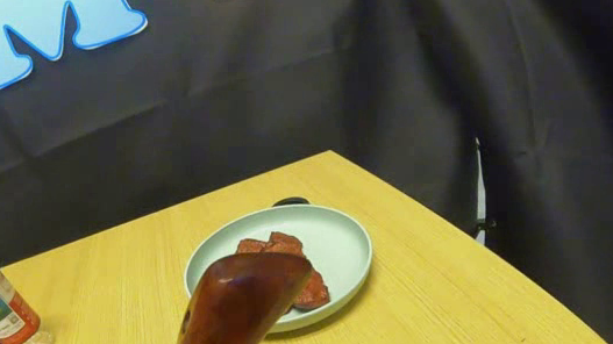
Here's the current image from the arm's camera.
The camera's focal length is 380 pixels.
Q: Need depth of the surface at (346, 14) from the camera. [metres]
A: 0.702
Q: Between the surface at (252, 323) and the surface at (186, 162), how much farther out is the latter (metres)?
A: 0.592
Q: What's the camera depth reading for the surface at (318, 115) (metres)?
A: 0.735
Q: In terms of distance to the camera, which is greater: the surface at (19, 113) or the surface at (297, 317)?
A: surface at (19, 113)
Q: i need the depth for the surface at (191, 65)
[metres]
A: 0.640
